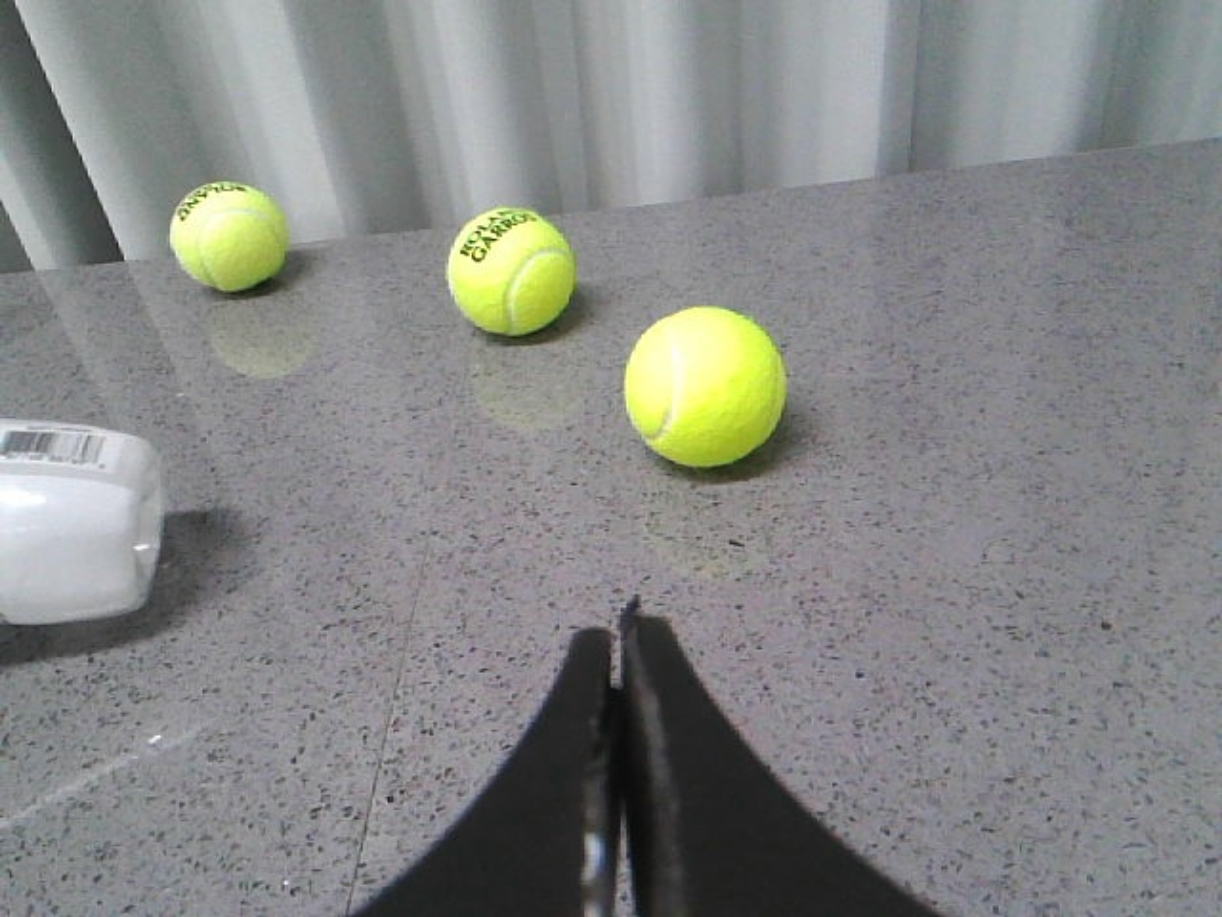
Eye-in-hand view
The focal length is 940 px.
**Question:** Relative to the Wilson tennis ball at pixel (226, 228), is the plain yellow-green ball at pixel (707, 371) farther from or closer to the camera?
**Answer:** Closer.

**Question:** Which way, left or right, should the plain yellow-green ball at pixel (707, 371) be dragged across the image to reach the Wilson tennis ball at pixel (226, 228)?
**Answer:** Left.

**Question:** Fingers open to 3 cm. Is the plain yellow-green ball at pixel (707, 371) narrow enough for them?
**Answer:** No.

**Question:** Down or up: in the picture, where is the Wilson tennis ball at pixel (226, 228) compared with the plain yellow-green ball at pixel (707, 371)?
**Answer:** Up.

